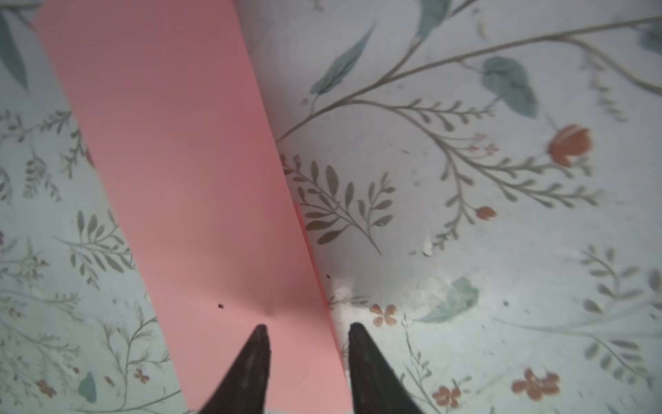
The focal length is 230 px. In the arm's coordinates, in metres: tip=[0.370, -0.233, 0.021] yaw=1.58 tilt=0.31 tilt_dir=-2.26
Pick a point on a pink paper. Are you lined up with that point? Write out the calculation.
Pink paper: at (155, 71)
Spot straight below the gripper: (317, 312)
Error right in the picture ≈ -0.068 m
Error up in the picture ≈ 0.099 m
Picture right, in the arm's axes = (cos(yaw), sin(yaw)) = (cos(1.58), sin(1.58)) = (-0.009, 1.000)
Picture up, in the arm's axes = (-sin(yaw), cos(yaw)) = (-1.000, -0.009)
Move = error right × picture right + error up × picture up = -0.068 × (-0.009, 1.000) + 0.099 × (-1.000, -0.009) = (-0.098, -0.069) m
Target = tip + move = (0.370, -0.233) + (-0.098, -0.069) = (0.272, -0.302) m
Length of the move = √((-0.098)² + (-0.069)²) = 0.120 m
Lined up (within 0.02 m)? 0.120 ≥ 0.02, so no
